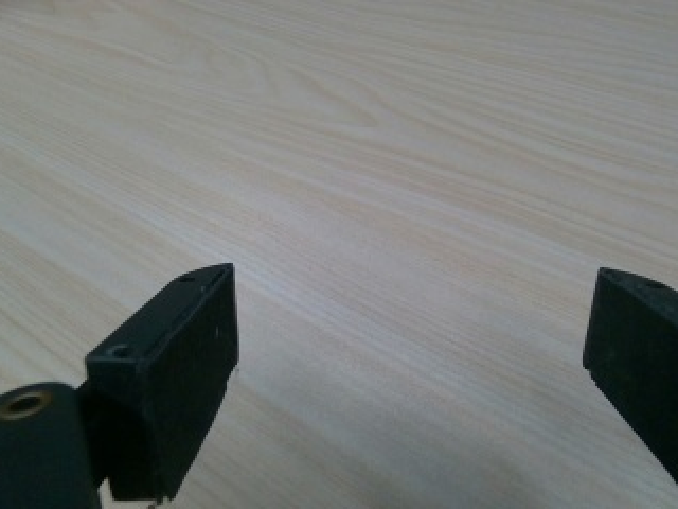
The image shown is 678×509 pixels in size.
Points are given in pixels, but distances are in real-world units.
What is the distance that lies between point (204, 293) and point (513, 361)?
3.89 inches

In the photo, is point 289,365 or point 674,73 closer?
point 289,365

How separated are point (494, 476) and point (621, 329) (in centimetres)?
5.8

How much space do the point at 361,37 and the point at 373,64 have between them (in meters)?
0.03

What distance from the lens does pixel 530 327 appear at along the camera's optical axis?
0.15m

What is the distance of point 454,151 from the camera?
204 millimetres

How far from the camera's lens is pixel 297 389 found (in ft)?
0.46

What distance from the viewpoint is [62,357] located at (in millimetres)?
150

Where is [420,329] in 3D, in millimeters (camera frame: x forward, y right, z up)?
(148, 27, -24)

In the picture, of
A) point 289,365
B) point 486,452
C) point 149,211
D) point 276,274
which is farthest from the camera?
point 149,211

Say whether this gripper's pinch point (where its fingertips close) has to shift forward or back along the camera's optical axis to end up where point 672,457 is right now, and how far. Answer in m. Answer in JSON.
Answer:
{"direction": "back", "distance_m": 0.040}

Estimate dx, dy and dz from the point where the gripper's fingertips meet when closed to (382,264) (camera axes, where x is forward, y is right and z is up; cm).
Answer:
(5.4, 0.0, 0.3)

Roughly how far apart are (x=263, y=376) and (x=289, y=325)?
0.02 meters

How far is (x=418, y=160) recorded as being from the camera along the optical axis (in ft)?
0.66

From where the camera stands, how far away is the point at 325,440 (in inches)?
5.06

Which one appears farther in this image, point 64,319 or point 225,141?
point 225,141

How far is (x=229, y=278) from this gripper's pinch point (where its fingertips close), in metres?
0.04

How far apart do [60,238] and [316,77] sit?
0.476ft

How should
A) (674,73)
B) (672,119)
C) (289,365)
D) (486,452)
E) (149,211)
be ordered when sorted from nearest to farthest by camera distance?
(486,452), (289,365), (149,211), (672,119), (674,73)

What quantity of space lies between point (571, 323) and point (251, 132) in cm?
15.9

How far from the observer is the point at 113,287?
166mm

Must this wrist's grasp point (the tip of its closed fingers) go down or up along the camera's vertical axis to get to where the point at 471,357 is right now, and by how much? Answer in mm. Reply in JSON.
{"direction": "down", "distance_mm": 25}

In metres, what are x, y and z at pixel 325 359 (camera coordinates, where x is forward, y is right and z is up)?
(0.144, -0.004, -0.033)

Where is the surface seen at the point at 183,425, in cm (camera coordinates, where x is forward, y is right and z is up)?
(7.4, -2.5, -2.7)

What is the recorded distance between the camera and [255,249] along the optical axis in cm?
17.4

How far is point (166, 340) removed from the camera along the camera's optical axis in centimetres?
6.9
